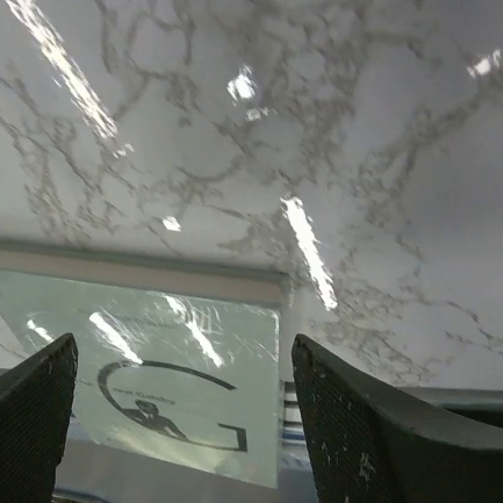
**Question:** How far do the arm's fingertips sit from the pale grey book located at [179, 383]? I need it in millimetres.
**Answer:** roughly 101 millimetres

